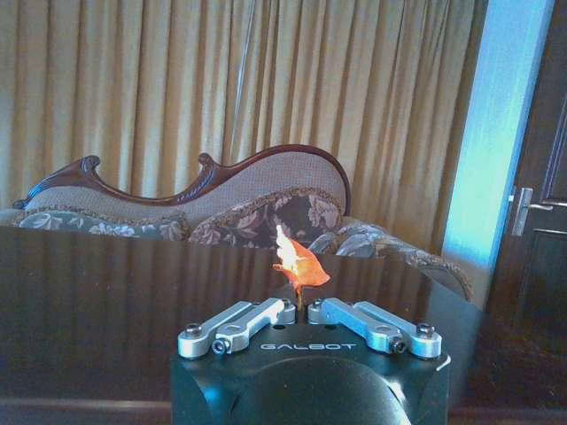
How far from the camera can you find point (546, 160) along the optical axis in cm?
161.9

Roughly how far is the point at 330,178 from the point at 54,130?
173.6 centimetres

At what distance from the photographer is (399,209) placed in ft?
8.335

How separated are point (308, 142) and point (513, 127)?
1188mm

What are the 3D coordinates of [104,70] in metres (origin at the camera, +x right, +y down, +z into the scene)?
(-1.081, -0.895, 2.128)

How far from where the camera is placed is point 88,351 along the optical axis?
30.4cm

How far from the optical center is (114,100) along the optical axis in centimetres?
216.6

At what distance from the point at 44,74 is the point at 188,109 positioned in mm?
868

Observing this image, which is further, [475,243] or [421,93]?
[421,93]

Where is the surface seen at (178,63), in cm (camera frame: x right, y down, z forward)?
(-64.1, -96.2, 218.7)

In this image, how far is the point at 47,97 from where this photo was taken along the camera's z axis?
2.112m

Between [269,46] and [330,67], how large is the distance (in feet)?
1.414

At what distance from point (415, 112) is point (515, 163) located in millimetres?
938

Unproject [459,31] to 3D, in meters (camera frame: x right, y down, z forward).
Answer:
(1.270, -1.296, 2.423)

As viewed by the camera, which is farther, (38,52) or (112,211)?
(38,52)

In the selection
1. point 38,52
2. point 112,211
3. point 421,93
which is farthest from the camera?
point 421,93

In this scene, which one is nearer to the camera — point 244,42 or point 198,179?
point 198,179

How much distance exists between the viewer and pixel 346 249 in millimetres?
1202

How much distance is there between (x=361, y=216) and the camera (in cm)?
255.4

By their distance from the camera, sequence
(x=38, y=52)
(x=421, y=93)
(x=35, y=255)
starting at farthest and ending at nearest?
1. (x=421, y=93)
2. (x=38, y=52)
3. (x=35, y=255)

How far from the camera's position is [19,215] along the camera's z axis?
1.607 metres

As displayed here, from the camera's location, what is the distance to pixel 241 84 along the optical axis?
2.243 meters

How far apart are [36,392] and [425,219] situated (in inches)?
104.79
